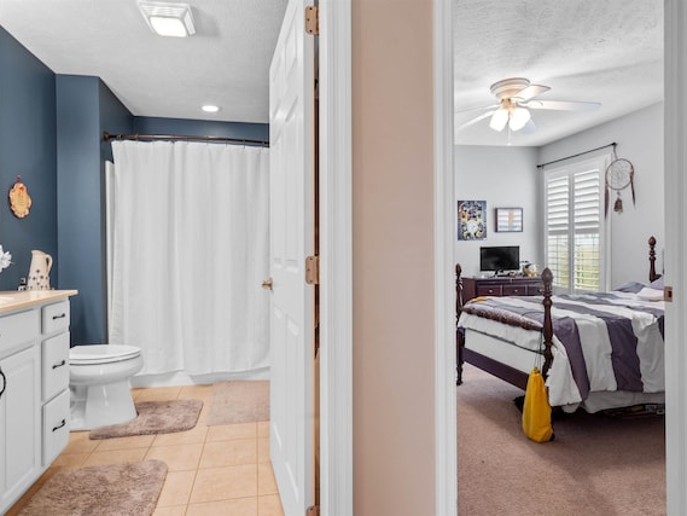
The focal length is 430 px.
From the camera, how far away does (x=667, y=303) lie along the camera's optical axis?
1.22 m

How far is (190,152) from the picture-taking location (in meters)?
3.48

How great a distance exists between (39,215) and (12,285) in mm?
576

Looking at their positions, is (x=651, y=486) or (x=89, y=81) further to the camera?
(x=89, y=81)

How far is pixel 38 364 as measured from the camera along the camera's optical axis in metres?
1.90

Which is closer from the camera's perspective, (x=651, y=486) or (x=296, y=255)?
(x=296, y=255)

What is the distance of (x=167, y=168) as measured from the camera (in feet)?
11.3

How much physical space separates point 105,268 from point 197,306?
0.76m

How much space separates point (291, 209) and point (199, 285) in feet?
7.17

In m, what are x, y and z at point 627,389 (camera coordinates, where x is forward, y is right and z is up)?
(2.65, 1.73, -0.80)

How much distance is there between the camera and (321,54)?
130 cm

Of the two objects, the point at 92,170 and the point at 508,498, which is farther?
the point at 92,170

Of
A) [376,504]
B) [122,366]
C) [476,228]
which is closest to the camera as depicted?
[376,504]

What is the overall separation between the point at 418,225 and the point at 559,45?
2510 millimetres

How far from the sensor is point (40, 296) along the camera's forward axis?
6.45ft

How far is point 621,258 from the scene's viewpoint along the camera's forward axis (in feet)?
15.6

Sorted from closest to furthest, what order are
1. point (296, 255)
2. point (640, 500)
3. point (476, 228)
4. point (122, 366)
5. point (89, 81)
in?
point (296, 255)
point (640, 500)
point (122, 366)
point (89, 81)
point (476, 228)

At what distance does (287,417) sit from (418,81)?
1326 millimetres

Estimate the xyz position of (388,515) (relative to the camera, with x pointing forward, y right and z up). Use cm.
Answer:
(128, 13, -77)

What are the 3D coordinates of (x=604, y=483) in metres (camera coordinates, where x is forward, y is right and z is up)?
(2.10, 1.26, -1.09)

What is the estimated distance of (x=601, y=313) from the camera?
2.85m

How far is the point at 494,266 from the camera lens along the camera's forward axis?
5682mm

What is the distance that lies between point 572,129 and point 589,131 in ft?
0.60
